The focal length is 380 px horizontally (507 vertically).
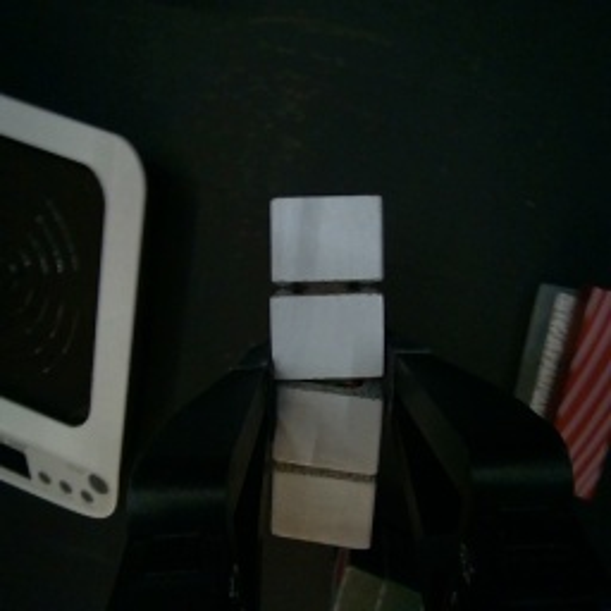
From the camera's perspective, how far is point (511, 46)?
18.0 centimetres

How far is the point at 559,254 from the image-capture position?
0.19 m

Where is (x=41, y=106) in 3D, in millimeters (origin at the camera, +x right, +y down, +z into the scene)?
(-158, -88, 220)

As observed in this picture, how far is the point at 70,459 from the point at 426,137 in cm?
24.3

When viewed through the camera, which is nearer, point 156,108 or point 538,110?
point 538,110

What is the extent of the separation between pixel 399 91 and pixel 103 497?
0.24m

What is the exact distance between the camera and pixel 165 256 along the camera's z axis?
225mm

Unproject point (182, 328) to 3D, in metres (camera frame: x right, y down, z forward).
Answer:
(-0.077, 0.011, 0.231)

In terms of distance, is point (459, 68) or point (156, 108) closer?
point (459, 68)

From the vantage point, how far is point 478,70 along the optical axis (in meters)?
0.18

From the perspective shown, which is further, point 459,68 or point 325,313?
point 459,68

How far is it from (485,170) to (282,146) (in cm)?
10.6

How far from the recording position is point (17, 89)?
0.728ft

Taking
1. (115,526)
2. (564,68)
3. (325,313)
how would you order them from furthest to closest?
(115,526) > (564,68) > (325,313)

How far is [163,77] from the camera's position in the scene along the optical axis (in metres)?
0.21

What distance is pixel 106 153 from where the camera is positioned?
0.602ft

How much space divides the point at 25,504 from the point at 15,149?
0.20 metres

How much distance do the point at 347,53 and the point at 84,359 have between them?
18.9 cm

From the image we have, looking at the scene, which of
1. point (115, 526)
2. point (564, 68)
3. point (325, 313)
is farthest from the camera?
point (115, 526)

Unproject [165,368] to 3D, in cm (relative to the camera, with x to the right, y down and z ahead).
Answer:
(-9.0, 3.1, 23.8)

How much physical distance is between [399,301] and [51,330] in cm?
19.7

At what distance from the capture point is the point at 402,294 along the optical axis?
0.20 metres

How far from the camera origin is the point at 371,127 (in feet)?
0.64
